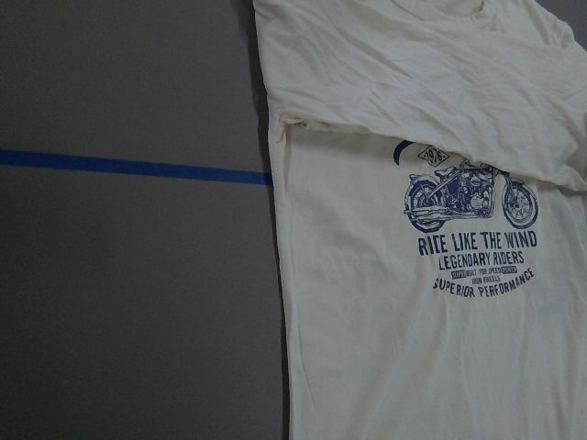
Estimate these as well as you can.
1. What is the true 3D distance from pixel (540, 392) to pixel (559, 359) (cm)?
4.3
2. What is the true 3D distance from pixel (161, 14) to pixel (427, 56) (cm)?
26.0
3. What is the true 3D distance from pixel (492, 140) to pixel (85, 258) (cm)?
39.2
4. Who's closer to the camera, pixel (427, 56) or pixel (161, 14)?
pixel (161, 14)
5. does pixel (559, 359) exceed 100 cm in distance from the camera
no
6. What's the depth of pixel (421, 357) in this frame (cm)?
36.1
